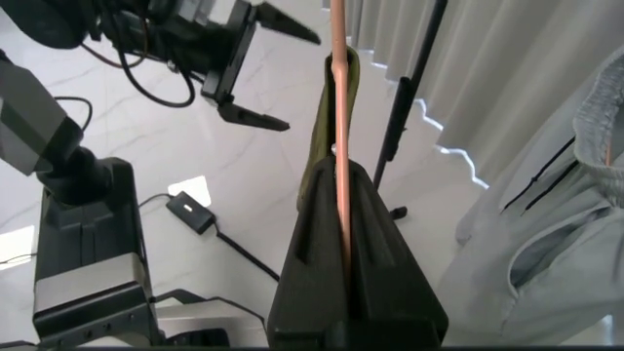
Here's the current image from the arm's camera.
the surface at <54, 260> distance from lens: 49.4 centimetres.
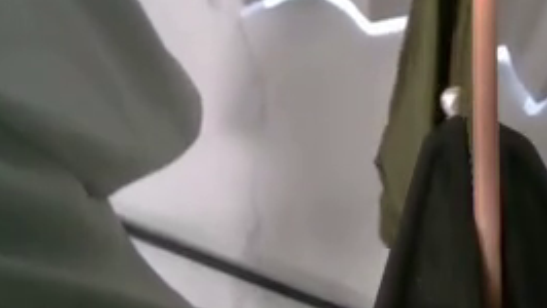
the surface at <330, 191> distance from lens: 118.7 centimetres.
